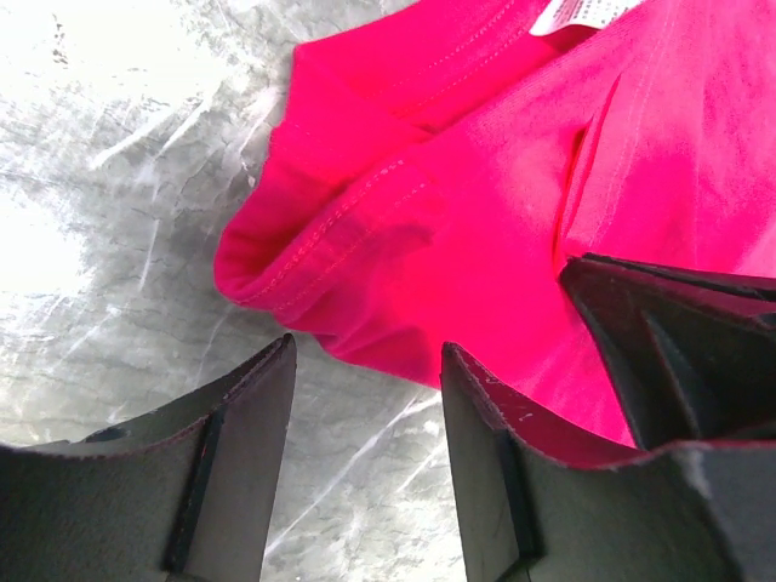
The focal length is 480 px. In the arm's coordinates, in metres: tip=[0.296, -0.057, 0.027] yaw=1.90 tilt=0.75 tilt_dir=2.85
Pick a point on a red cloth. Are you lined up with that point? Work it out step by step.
Red cloth: at (456, 152)
Spot straight below the gripper: (355, 340)
Gap right in the image ≈ 0.030 m
Gap up in the image ≈ 0.060 m
Image right, in the arm's axes = (cos(yaw), sin(yaw)) = (cos(1.90), sin(1.90)) = (-0.323, 0.946)
Image up, in the arm's axes = (-sin(yaw), cos(yaw)) = (-0.946, -0.323)
Move = gap right × image right + gap up × image up = 0.030 × (-0.323, 0.946) + 0.060 × (-0.946, -0.323) = (-0.066, 0.009) m
Goal = tip + move = (0.296, -0.057) + (-0.066, 0.009) = (0.230, -0.048) m
Distance to move = √((-0.066)² + 0.009²) = 0.067 m
Lined up (within 0.02 m)? 0.067 ≥ 0.02, so no
